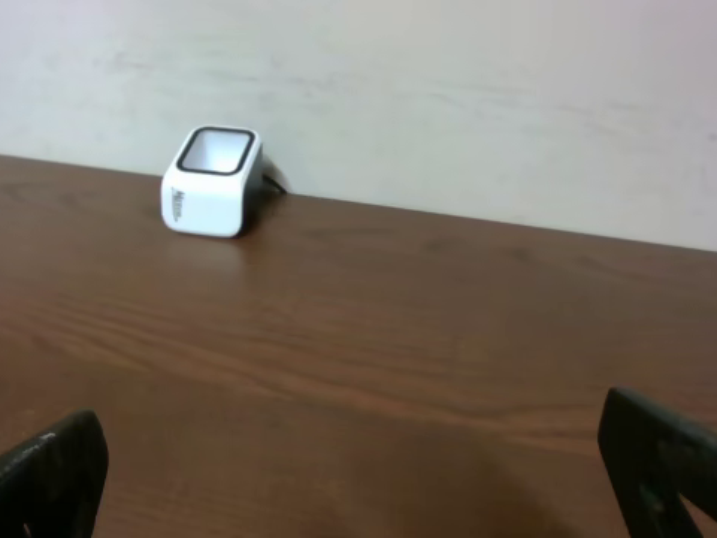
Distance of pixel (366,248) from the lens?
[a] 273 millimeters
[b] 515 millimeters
[b] 515 millimeters
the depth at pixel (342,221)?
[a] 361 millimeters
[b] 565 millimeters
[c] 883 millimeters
[b] 565 millimeters
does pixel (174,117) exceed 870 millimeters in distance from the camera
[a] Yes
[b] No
[b] No
